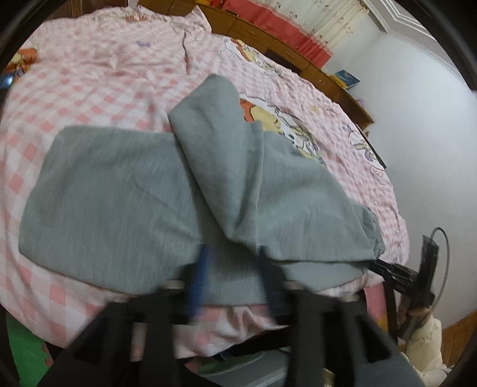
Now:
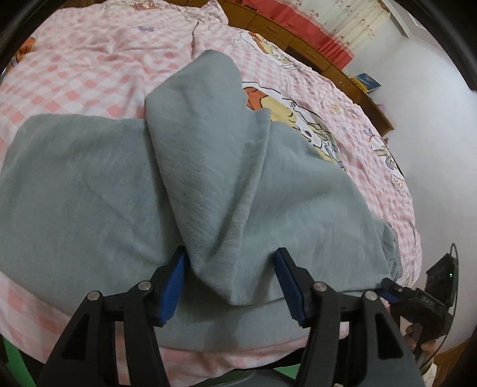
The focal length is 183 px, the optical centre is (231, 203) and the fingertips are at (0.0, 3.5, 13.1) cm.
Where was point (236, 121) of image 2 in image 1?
[240, 133]
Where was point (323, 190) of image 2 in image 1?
[306, 181]
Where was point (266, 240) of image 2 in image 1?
[269, 217]
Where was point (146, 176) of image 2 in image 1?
[182, 175]
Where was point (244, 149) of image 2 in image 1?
[247, 154]
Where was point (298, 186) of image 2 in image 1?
[287, 178]
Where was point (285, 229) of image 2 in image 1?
[281, 210]
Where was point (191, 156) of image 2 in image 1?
[217, 160]
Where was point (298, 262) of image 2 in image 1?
[293, 233]
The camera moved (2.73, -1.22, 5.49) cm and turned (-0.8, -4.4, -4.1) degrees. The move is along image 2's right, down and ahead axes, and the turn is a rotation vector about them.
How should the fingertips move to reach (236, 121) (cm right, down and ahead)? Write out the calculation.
Match in image 1: (240, 133)
Lens distortion: small
With the camera's turn undone = (240, 133) rotated by (0.8, 4.4, 4.1) degrees = (259, 131)
Disparity in x = 259 - 236 = 23 px
Pixels from centre = 259 - 231 = 28 px
Depth = (focal length · move right - pixels from centre · move ahead) / disparity = (183 · 2.73 - 28 · 5.49) / 23 = (499.59 - 153.72) / 23 = 345.87 / 23 = 15.0 cm
Right of the camera ≈ 0.5 cm
Down from the camera ≈ -7.2 cm
From the fingertips = (right, down, depth) - fingertips = (0.5, -7.2, 15.0) - (0.0, 3.5, 13.1) = (0.5, -10.7, 1.9) cm
Would closing now pinch that exact spot? no
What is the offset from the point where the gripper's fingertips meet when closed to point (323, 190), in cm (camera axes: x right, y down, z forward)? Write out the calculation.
Match in image 1: (306, 181)
Lens distortion: small
With the camera's turn undone = (306, 181) rotated by (0.8, 4.4, 4.1) degrees = (325, 184)
Disparity in y = 184 - 190 = -6 px, too small to triangulate
Depth by eye ≈ 18.8 cm
Right of the camera ≈ 10.4 cm
Down from the camera ≈ -1.5 cm
From the fingertips = (right, down, depth) - fingertips = (10.4, -1.5, 18.8) - (0.0, 3.5, 13.1) = (10.4, -5.0, 5.7) cm
Would closing now pinch that exact spot? no
